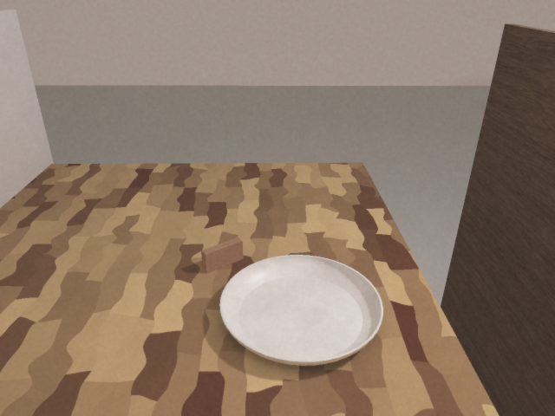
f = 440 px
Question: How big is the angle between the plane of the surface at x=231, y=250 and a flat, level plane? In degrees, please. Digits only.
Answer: 90

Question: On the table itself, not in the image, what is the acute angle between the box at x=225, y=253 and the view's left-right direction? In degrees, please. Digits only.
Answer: 37

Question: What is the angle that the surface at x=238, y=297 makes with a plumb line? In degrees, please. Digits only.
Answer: 55

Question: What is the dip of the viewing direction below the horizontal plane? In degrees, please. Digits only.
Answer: 28

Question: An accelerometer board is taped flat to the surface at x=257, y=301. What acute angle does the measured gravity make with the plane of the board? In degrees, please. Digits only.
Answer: 90

